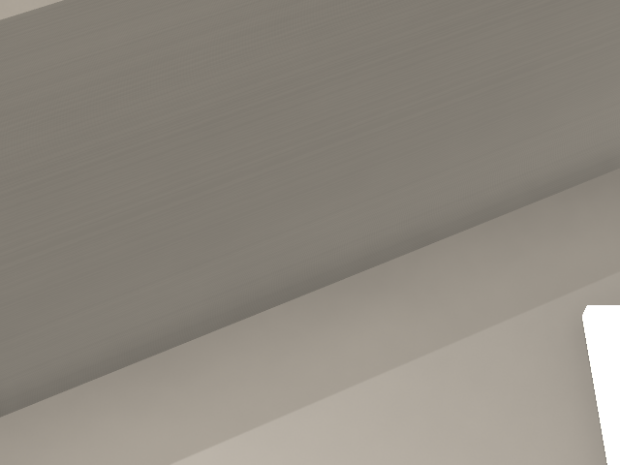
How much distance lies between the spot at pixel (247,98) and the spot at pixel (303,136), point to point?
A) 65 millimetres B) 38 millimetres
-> B
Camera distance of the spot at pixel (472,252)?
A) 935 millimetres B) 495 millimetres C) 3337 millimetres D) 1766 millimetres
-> B
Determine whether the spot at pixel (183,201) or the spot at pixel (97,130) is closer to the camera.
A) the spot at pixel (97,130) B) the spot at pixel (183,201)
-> A
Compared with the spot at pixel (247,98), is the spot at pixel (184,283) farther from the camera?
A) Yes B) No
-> A
